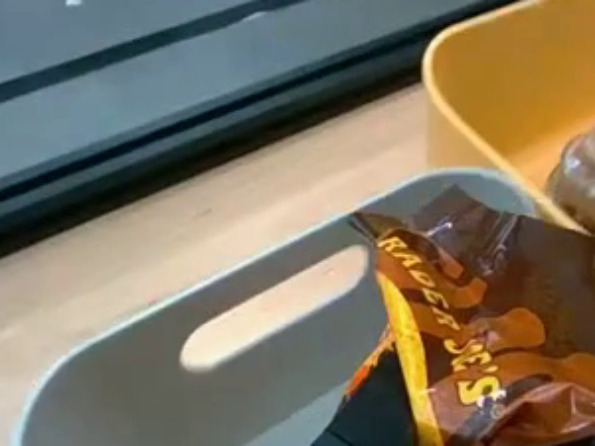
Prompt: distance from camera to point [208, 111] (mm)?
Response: 291 millimeters.

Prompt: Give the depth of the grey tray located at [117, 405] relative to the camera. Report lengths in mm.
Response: 158 millimeters.

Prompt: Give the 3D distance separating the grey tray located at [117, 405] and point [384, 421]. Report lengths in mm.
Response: 101 millimeters.

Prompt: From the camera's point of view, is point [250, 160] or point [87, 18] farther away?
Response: Point [87, 18].

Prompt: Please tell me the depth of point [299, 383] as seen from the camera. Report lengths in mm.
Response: 205 millimeters.

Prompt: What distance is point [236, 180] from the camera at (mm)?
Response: 286 millimeters.

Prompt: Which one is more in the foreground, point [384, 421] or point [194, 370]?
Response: Point [384, 421].

